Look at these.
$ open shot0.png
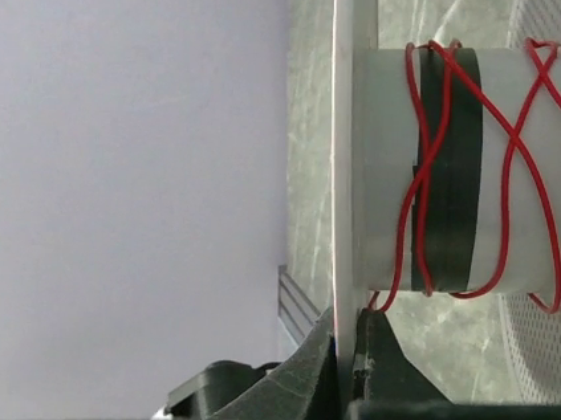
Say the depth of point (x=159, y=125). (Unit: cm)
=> 72.4
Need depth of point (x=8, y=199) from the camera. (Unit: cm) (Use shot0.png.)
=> 70.5
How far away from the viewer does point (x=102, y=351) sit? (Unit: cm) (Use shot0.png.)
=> 75.6
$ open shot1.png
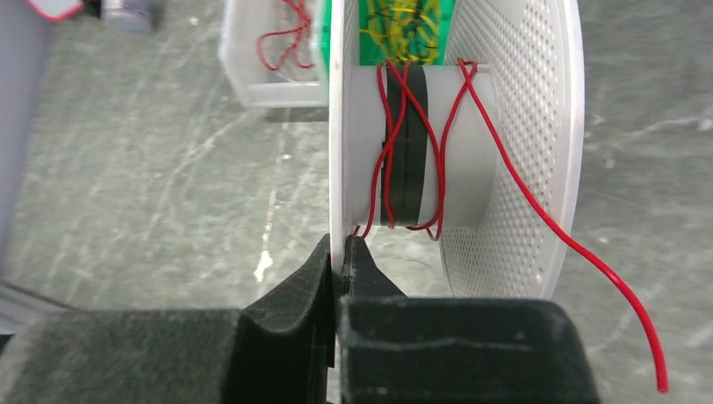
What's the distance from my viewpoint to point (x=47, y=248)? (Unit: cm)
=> 60.1
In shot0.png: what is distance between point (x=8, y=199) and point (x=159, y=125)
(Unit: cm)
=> 18.5
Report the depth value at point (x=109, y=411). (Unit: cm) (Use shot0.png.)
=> 77.1
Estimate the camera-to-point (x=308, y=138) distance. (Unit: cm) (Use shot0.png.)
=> 63.9
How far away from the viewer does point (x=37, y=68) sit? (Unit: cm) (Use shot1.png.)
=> 65.7
